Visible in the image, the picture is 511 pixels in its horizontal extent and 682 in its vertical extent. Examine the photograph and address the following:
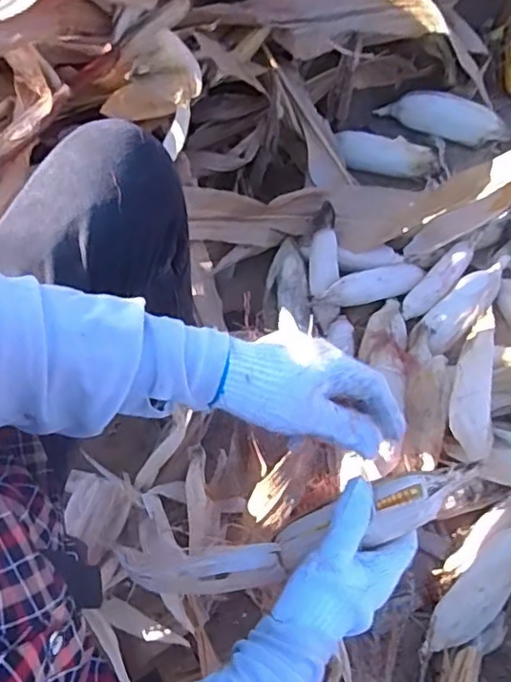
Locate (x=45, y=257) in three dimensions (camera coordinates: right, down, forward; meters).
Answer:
(-0.176, -0.067, 0.506)

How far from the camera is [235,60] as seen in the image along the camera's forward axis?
940 mm

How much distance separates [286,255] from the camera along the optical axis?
1.042 metres

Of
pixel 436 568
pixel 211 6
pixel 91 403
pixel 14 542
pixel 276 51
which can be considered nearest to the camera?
pixel 14 542

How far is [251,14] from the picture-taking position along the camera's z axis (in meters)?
0.963

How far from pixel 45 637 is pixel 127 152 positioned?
39.5cm

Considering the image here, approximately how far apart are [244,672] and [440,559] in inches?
21.28

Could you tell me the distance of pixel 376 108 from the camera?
47.86 inches

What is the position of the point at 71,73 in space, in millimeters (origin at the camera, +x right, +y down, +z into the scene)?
(-250, -352, 852)

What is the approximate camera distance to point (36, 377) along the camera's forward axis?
0.382 m

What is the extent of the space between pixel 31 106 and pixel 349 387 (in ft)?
1.977

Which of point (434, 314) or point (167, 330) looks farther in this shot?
point (434, 314)

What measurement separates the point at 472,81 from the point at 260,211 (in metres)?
0.493

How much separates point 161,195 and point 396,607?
2.133 feet

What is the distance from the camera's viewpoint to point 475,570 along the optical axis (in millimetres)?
795

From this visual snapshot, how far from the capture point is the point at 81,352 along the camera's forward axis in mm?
386

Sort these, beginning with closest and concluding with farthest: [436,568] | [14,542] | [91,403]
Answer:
[14,542] < [91,403] < [436,568]

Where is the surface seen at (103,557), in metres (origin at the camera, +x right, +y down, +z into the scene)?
(-0.208, 0.296, 0.777)

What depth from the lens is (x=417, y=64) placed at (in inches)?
45.72

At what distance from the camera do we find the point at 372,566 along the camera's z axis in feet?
1.491

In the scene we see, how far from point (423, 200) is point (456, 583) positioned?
0.586 metres

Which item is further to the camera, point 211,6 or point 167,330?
point 211,6

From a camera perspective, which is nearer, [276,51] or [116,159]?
[116,159]
